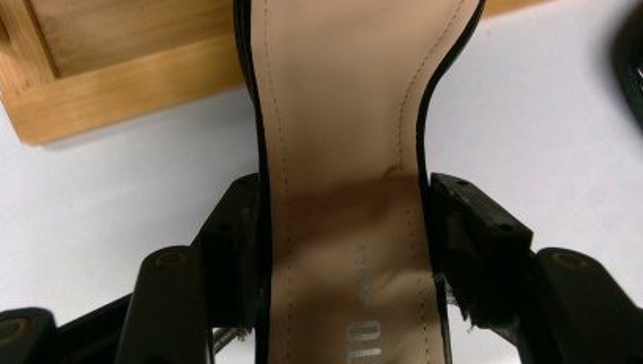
**Question:** How much distance separates the camera from the point at (413, 65)?
**Answer:** ~9.3 cm.

**Question:** How much distance separates the camera from the point at (423, 90)?
**Answer:** ~9.4 cm.

**Question:** How much distance separates the camera from the point at (547, 230)?
**Answer:** ~17.6 cm.

